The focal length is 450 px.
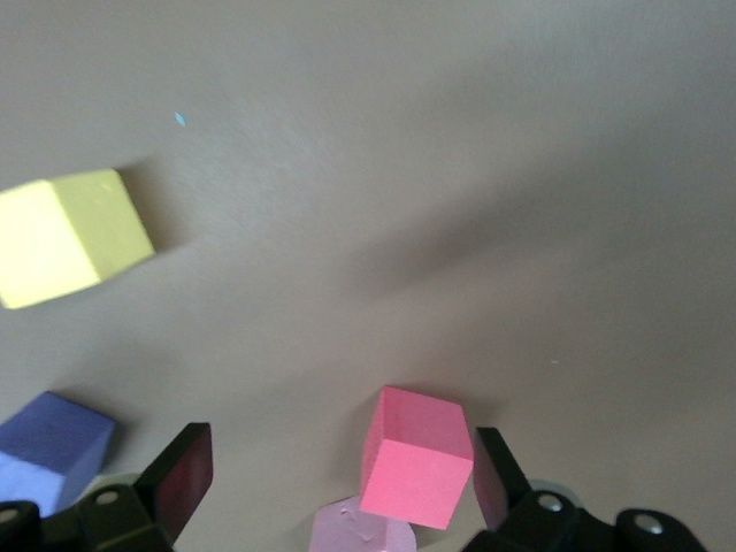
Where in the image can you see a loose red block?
(416, 455)

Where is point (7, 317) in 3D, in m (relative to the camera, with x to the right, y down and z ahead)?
(-0.264, 0.027, 0.320)

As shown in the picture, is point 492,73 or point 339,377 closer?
point 492,73

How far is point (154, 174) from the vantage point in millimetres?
285

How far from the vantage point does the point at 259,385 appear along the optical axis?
331mm

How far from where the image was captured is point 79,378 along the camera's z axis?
0.334 meters

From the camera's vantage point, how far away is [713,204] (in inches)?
11.02

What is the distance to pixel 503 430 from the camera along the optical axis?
336mm

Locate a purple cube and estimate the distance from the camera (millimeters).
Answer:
[46, 442], 305 millimeters

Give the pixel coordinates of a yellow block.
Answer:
(69, 237)

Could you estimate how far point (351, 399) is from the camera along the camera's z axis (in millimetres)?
332

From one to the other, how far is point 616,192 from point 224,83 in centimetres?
25.2

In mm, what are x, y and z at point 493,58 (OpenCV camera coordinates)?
(71, -130, 259)

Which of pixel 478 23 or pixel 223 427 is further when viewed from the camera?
pixel 223 427

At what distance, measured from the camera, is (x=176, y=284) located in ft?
1.011

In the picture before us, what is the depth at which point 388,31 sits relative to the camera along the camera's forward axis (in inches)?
10.09

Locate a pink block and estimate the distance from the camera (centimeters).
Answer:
(361, 531), 32.5 centimeters

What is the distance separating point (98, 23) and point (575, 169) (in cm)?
29.9

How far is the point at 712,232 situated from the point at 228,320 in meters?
0.329

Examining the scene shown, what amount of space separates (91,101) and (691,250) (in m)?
0.394

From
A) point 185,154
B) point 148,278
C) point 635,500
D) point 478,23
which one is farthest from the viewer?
point 635,500
